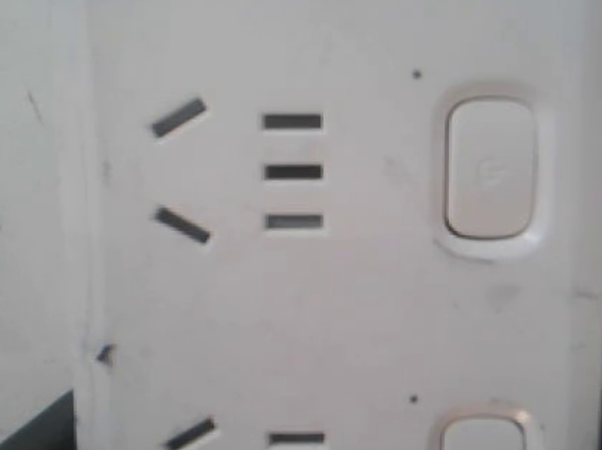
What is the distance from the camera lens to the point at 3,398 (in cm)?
11.2

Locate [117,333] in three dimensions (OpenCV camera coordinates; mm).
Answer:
(-22, 13, 85)

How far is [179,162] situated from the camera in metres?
0.085

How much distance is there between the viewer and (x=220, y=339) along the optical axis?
8.4cm

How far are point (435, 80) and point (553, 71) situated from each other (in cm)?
1.4

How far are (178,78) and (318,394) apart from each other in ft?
0.134

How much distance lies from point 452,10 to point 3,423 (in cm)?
9.0

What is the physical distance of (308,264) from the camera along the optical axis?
8.3 cm

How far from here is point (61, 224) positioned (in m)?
0.108

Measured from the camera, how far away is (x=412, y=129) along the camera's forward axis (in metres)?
0.084

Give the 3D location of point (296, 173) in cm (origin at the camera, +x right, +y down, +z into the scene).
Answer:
(-0.1, -0.6, 8.5)

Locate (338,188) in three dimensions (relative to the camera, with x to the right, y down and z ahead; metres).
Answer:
(0.004, -0.004, 0.084)

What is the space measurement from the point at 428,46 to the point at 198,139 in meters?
0.029

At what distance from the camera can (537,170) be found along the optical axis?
84 millimetres

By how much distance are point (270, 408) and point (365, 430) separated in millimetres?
12

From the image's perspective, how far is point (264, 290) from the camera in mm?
83

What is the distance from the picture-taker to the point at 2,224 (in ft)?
0.357
